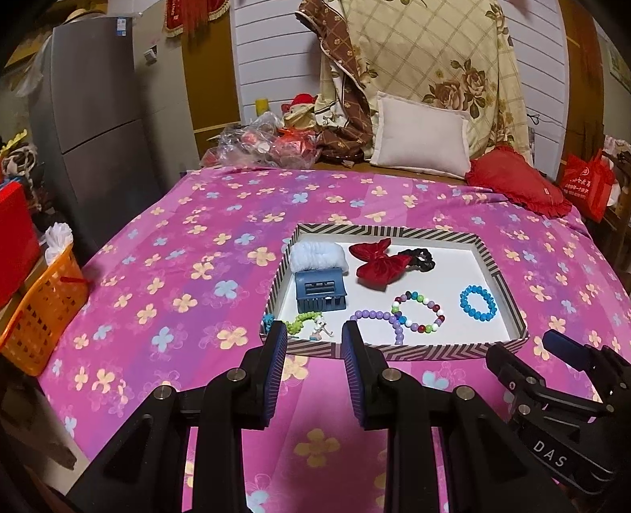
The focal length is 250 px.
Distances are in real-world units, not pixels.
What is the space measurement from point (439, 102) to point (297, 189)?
80.2 cm

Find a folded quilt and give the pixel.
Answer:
(436, 55)

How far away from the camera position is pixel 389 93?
0.89m

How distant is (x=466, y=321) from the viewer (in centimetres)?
28.2

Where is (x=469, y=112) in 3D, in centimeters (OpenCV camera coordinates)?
(68.4, -64.9, 80.2)

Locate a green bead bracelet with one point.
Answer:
[299,323]

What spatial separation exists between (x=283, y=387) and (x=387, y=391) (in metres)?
0.20

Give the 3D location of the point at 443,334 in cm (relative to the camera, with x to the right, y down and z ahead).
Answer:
(16.3, 9.8, 27.2)

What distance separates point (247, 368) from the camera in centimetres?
8.2

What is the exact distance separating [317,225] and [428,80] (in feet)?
3.01

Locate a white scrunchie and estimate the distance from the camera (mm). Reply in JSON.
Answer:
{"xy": [318, 256], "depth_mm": 350}

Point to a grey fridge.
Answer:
(94, 123)

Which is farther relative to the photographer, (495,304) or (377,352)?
(495,304)

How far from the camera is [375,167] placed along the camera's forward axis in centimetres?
88.1

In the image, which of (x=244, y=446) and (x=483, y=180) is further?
(x=483, y=180)

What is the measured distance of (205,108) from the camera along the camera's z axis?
1113mm

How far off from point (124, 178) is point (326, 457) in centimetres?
142.8

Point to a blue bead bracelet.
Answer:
(478, 303)

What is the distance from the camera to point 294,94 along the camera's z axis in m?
1.02

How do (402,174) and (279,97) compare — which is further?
(279,97)

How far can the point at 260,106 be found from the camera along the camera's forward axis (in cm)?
103.7

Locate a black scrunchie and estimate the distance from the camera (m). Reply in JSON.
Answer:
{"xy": [420, 260], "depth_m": 0.357}

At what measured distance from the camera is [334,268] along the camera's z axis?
334 mm
